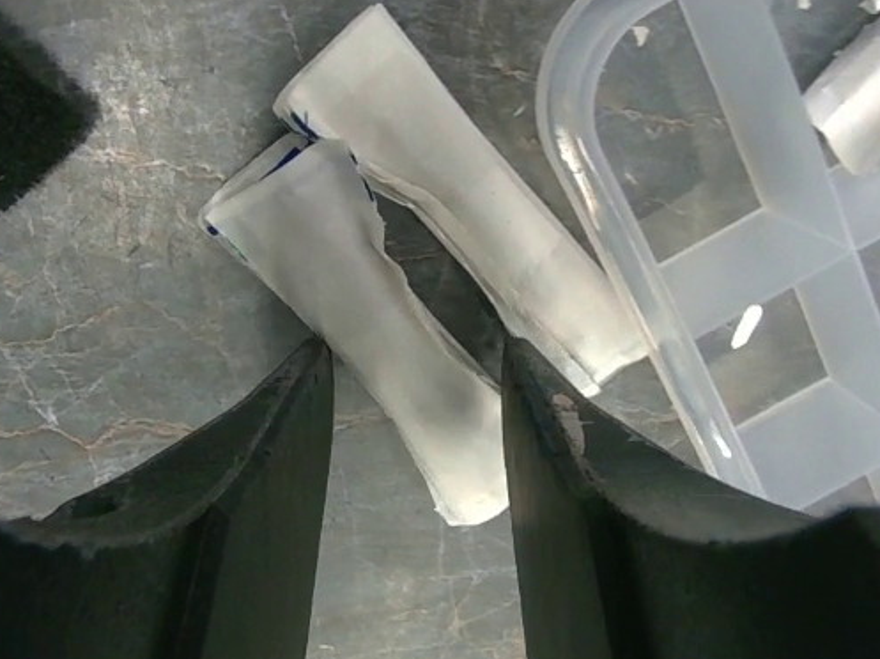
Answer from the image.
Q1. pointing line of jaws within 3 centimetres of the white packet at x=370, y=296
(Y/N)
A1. Y.

